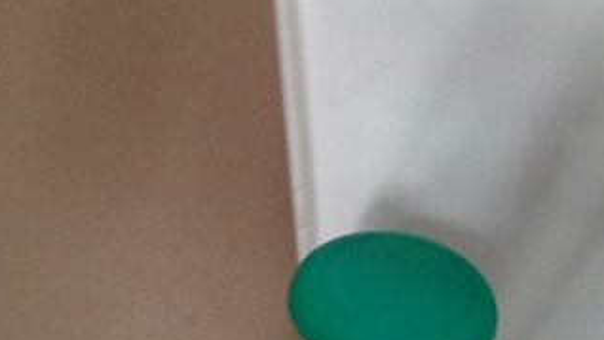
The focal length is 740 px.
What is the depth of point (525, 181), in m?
0.24
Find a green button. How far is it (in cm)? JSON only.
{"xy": [390, 304], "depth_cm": 13.2}
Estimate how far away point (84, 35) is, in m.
0.25
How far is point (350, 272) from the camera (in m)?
0.14
